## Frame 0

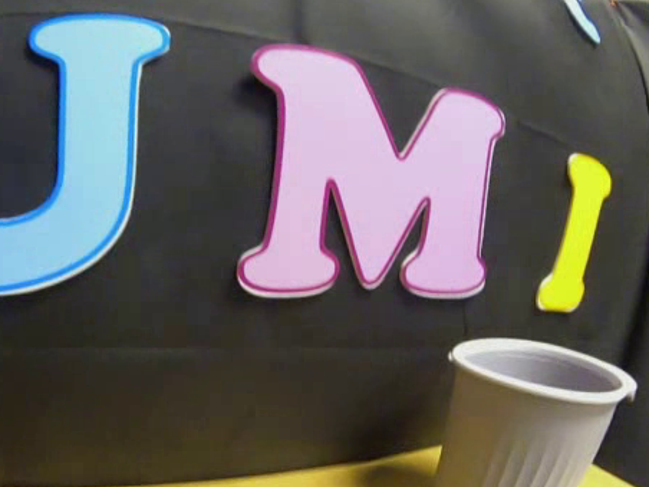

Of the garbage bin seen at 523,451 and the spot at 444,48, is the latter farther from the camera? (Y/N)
Y
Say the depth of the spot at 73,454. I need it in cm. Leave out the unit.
40.5
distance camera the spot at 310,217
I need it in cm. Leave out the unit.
47.9
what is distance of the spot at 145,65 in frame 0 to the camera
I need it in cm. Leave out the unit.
38.1
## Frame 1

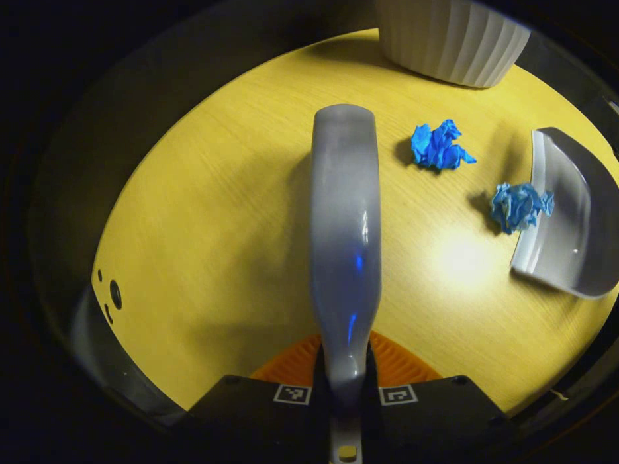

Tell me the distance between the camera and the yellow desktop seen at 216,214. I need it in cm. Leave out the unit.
18.8
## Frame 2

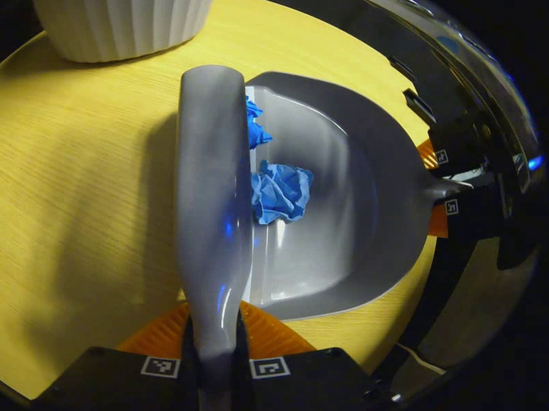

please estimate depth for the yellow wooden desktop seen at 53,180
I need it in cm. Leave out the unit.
10.8
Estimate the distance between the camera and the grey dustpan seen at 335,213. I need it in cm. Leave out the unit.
18.5
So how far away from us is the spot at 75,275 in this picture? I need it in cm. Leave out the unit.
10.7
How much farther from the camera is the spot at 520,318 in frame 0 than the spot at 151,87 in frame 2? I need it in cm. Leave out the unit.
55.2
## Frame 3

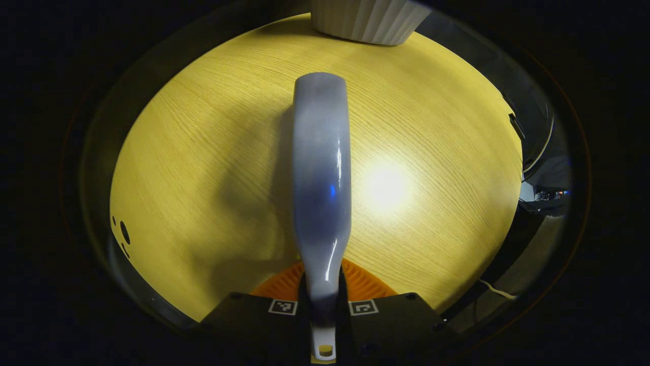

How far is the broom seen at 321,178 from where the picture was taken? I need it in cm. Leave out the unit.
8.7
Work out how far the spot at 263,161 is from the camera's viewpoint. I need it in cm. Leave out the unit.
14.7
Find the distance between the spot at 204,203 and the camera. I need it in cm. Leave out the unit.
14.5
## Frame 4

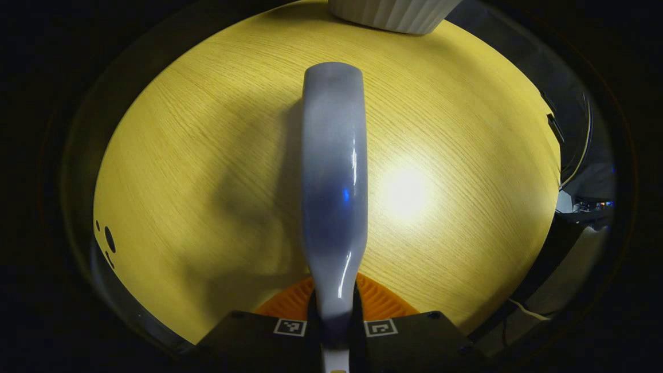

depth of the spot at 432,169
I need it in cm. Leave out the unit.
15.5
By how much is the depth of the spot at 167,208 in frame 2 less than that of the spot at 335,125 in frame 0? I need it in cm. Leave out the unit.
33.7
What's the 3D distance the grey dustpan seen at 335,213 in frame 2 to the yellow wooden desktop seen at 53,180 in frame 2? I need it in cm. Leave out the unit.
24.3
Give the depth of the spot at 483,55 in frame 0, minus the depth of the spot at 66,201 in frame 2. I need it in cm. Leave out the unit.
50.1
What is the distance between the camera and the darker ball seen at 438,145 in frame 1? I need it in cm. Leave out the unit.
13.6
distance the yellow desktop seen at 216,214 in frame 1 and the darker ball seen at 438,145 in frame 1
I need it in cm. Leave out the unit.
20.8
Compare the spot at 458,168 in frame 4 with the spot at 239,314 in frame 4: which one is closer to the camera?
spot at 239,314 in frame 4
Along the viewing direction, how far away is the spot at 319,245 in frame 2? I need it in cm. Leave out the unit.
17.5
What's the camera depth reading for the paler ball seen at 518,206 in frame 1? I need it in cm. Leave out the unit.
9.7
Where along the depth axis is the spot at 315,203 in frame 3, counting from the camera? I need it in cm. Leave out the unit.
8.7
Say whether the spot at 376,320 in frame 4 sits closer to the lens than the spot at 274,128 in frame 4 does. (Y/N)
Y
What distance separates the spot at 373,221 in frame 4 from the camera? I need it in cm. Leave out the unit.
15.3
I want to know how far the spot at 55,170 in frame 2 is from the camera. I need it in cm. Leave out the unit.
11.0
